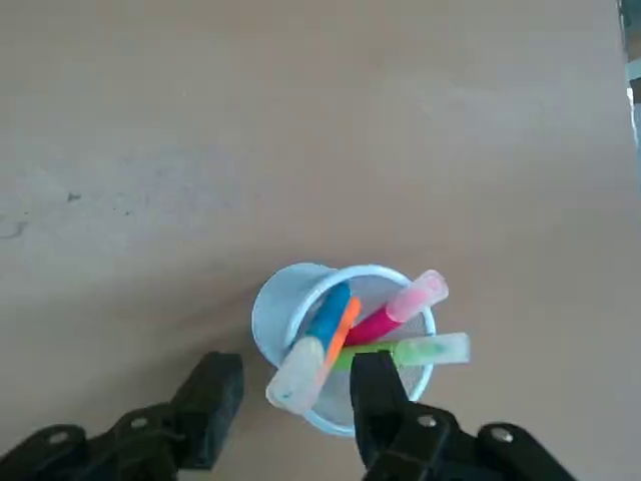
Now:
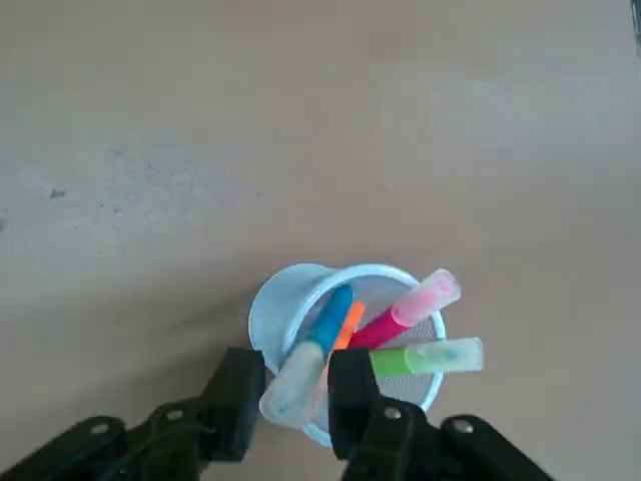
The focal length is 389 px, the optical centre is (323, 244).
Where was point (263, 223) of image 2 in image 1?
[265, 225]
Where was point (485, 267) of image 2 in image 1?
[475, 266]
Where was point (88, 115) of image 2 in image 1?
[100, 123]
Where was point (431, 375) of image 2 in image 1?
[421, 366]
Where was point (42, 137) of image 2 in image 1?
[57, 144]
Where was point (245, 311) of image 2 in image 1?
[248, 308]
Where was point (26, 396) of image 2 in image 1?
[44, 386]
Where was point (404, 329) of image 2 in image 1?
[397, 324]
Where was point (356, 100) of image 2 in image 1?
[353, 107]
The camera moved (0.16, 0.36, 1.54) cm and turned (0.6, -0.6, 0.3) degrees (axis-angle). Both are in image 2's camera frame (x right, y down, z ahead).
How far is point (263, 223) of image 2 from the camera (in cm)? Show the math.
Match in image 1: (265, 225)
Lens distortion: small
Without the rotation = (265, 225) rotated by (-0.6, 0.6, -0.3) degrees = (269, 229)
Parallax in x = 269 - 263 = 6 px, too small to triangulate
Depth by eye ≈ 26.3 cm
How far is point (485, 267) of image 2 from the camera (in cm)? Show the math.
Match in image 1: (475, 266)
Lens distortion: small
Without the rotation = (475, 266) rotated by (-0.6, 0.6, -0.3) degrees = (480, 269)
Parallax in x = 480 - 485 = -5 px, too small to triangulate
Depth by eye ≈ 33.3 cm
